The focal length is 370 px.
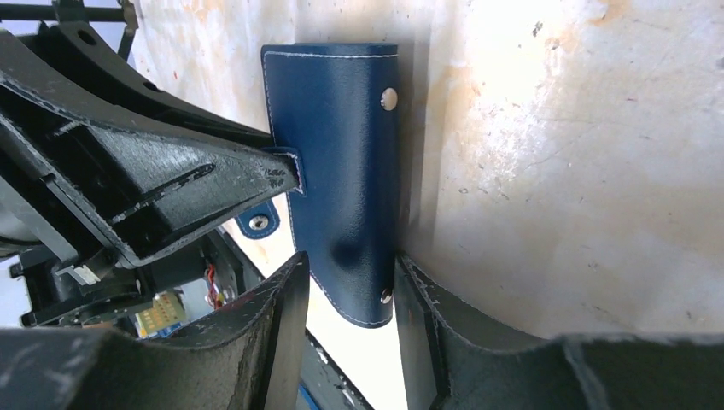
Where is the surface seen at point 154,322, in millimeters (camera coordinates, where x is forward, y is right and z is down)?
(752, -426, 236)

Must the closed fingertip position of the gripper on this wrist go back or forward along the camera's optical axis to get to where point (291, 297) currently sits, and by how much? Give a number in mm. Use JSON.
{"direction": "back", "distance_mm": 46}

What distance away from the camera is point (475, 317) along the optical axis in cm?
8.3

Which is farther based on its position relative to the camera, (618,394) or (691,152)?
(691,152)

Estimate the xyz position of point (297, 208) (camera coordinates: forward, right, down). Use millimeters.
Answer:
(171, -30, 1)

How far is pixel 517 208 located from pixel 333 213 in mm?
69

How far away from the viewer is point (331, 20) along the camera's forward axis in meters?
0.14

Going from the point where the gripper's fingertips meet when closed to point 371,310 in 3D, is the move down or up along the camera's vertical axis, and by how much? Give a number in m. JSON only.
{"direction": "down", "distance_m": 0.022}

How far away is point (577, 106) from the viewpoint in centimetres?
8.3

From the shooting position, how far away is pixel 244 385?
0.06m

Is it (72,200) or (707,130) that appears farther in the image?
(72,200)

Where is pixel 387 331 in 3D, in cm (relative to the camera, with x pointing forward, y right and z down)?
(17.5, 1.2, 5.9)

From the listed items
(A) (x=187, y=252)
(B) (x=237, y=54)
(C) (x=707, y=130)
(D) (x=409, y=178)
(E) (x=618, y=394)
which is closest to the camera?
(E) (x=618, y=394)

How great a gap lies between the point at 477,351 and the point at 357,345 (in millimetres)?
166

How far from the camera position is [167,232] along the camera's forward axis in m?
0.17

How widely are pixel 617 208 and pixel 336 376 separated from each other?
0.20 meters

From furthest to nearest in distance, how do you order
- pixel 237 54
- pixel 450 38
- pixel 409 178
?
1. pixel 237 54
2. pixel 409 178
3. pixel 450 38

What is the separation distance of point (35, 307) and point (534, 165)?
38.7cm

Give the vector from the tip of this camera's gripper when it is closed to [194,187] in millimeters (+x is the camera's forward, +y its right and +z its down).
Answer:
(9, -68, -29)

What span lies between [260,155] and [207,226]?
0.137 ft

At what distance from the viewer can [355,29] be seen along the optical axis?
13.5 centimetres

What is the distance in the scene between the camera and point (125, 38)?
391mm

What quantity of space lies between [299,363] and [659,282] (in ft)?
0.33

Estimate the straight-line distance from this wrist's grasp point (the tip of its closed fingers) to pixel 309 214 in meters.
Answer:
0.03

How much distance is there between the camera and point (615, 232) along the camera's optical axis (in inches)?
3.32

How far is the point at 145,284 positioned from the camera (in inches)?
13.93

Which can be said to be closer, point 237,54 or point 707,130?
point 707,130
